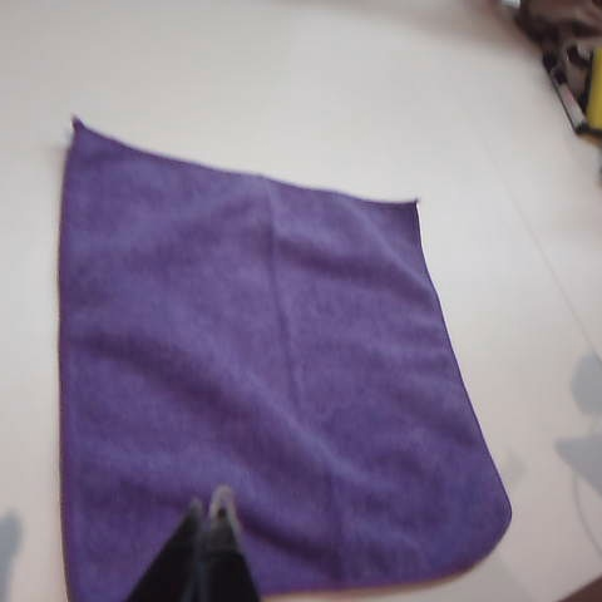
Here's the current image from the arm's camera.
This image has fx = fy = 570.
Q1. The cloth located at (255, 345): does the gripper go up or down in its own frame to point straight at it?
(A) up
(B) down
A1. B

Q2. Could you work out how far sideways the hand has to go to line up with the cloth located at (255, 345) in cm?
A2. Right: 0.3 cm

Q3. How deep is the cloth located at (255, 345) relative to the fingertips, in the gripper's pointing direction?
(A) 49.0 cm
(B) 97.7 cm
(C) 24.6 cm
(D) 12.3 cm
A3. C

